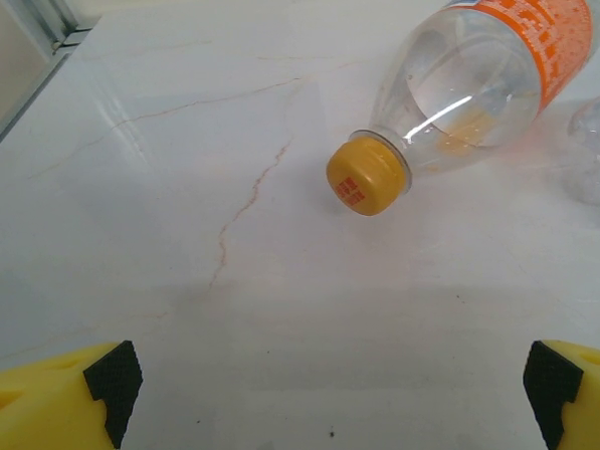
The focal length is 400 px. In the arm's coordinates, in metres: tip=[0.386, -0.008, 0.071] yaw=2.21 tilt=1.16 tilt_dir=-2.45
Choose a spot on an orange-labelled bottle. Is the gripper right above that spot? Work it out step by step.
Orange-labelled bottle: pixel (482, 74)
Spot straight below the gripper: (346, 420)
Gap right in the picture ≈ 0.064 m
Gap up in the picture ≈ 0.113 m
Picture right, in the arm's axes = (cos(yaw), sin(yaw)) = (cos(2.21), sin(2.21)) = (-0.597, 0.803)
Picture up, in the arm's axes = (-sin(yaw), cos(yaw)) = (-0.803, -0.597)
Move = gap right × picture right + gap up × picture up = 0.064 × (-0.597, 0.803) + 0.113 × (-0.803, -0.597) = (-0.129, -0.016) m
New position = tip + move = (0.386, -0.008) + (-0.129, -0.016) = (0.257, -0.024) m
Length of the move = √((-0.129)² + (-0.016)²) = 0.130 m
Lined up (within 0.02 m)? 0.130 ≥ 0.02, so no
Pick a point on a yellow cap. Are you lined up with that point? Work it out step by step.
Yellow cap: pixel (367, 175)
Spot straight below the gripper: (346, 420)
Gap right in the picture ≈ 0.014 m
Gap up in the picture ≈ 0.072 m
Picture right, in the arm's axes = (cos(yaw), sin(yaw)) = (cos(2.21), sin(2.21)) = (-0.597, 0.803)
Picture up, in the arm's axes = (-sin(yaw), cos(yaw)) = (-0.803, -0.597)
Move = gap right × picture right + gap up × picture up = 0.014 × (-0.597, 0.803) + 0.072 × (-0.803, -0.597) = (-0.066, -0.032) m
New position = tip + move = (0.386, -0.008) + (-0.066, -0.032) = (0.320, -0.040) m
Length of the move = √((-0.066)² + (-0.032)²) = 0.073 m
Lined up (within 0.02 m)? 0.073 ≥ 0.02, so no
